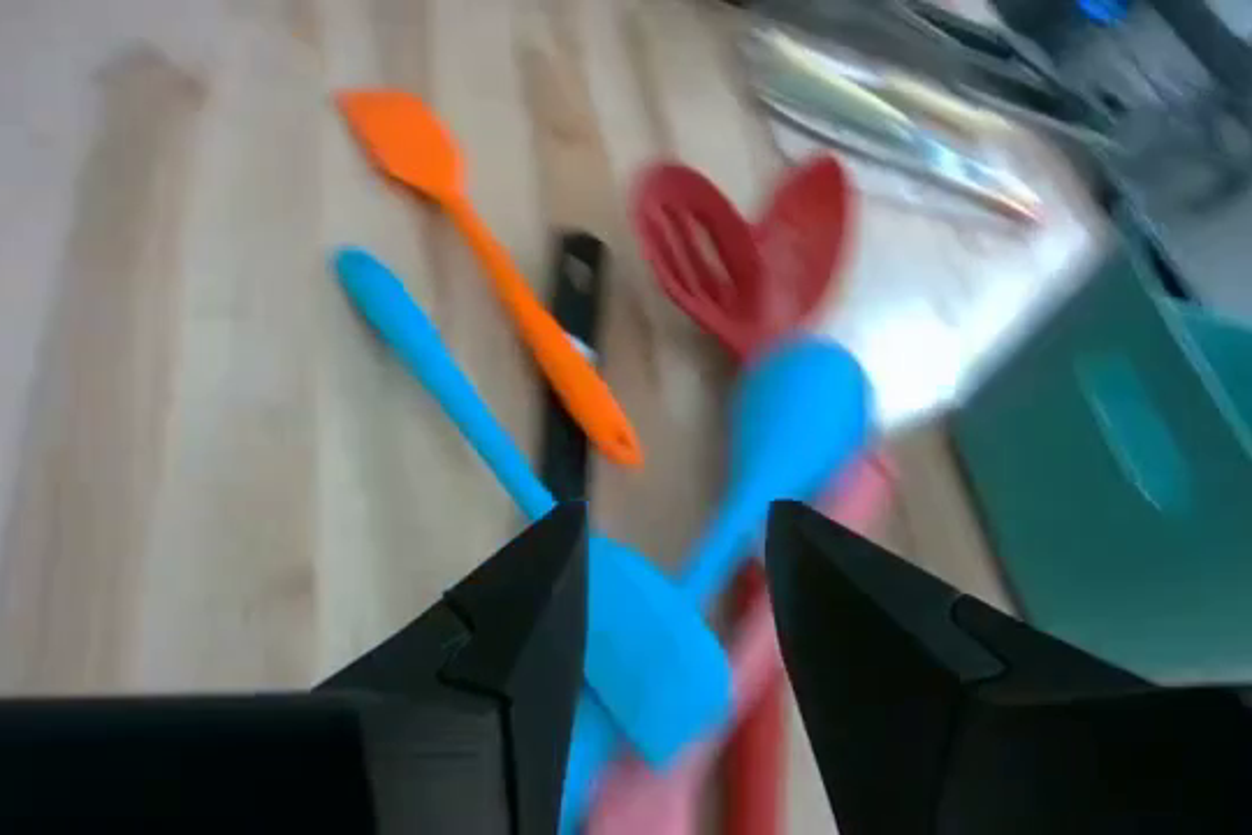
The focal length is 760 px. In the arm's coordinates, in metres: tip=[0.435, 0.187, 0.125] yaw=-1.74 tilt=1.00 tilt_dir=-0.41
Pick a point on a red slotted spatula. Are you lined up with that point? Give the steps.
Red slotted spatula: at (692, 251)
Spot straight below the gripper: (494, 736)
Error right in the image ≈ 0.061 m
Error up in the image ≈ 0.192 m
Image right, in the arm's axes = (cos(yaw), sin(yaw)) = (cos(-1.74), sin(-1.74)) = (-0.168, -0.986)
Image up, in the arm's axes = (-sin(yaw), cos(yaw)) = (0.986, -0.168)
Move = error right * image right + error up * image up = 0.061 * (-0.168, -0.986) + 0.192 * (0.986, -0.168) = (0.179, -0.092) m
Target = tip + move = (0.435, 0.187) + (0.179, -0.092) = (0.614, 0.095) m
Distance to move = sqrt(0.179^2 + (-0.092)^2) = 0.201 m
Lined up (within 0.02 m)? 0.201 >= 0.02, so no
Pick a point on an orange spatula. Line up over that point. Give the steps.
Orange spatula: at (483, 251)
Spot straight below the gripper: (494, 736)
Error right in the image ≈ -0.024 m
Error up in the image ≈ 0.176 m
Image right, in the arm's axes = (cos(yaw), sin(yaw)) = (cos(-1.74), sin(-1.74)) = (-0.168, -0.986)
Image up, in the arm's axes = (-sin(yaw), cos(yaw)) = (0.986, -0.168)
Move = error right * image right + error up * image up = -0.024 * (-0.168, -0.986) + 0.176 * (0.986, -0.168) = (0.178, -0.006) m
Target = tip + move = (0.435, 0.187) + (0.178, -0.006) = (0.613, 0.181) m
Distance to move = sqrt(0.178^2 + (-0.006)^2) = 0.178 m
Lined up already (within 0.02 m)? 0.178 >= 0.02, so no
